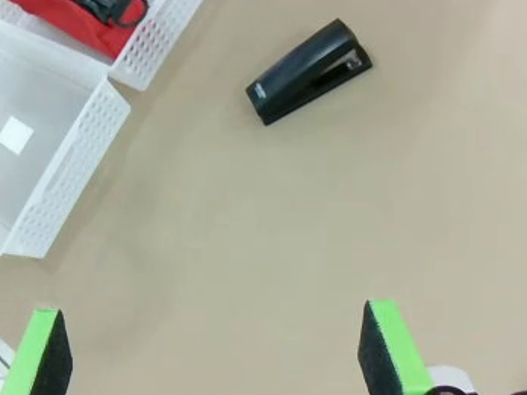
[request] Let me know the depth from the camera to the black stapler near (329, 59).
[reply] about 475 millimetres
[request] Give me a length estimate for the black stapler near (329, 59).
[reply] about 111 millimetres
